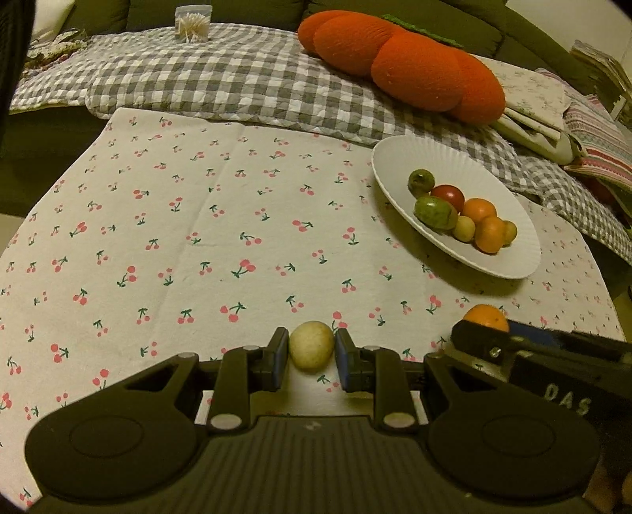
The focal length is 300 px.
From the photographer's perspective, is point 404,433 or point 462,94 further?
point 462,94

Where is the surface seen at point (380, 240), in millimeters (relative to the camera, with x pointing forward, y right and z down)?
(245, 58, -21)

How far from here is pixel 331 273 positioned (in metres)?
0.221

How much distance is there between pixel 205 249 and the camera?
0.210 metres

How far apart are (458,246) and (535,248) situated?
0.334 ft

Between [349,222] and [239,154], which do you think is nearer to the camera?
[349,222]

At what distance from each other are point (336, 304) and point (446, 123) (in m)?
0.346

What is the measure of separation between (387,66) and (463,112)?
0.433 ft

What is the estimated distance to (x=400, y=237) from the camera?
0.255m

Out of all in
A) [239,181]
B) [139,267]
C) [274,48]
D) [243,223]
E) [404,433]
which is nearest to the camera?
[404,433]

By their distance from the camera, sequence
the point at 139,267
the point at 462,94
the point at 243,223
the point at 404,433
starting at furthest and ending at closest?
the point at 462,94
the point at 243,223
the point at 139,267
the point at 404,433

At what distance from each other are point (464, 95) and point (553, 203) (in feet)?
0.886

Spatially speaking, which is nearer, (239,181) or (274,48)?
(239,181)

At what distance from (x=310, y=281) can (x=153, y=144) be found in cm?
24.1

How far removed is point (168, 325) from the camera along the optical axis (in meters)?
0.168

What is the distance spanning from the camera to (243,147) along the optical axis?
300mm

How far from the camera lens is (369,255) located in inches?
9.22

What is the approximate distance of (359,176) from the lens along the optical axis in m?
0.299

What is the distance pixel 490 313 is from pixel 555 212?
406 millimetres

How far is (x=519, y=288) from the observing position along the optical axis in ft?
0.853

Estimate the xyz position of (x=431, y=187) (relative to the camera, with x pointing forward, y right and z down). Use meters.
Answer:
(0.281, 0.124, -0.081)

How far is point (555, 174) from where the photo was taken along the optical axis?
436mm

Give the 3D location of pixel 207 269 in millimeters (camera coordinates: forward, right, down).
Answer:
(200, -74, 3)
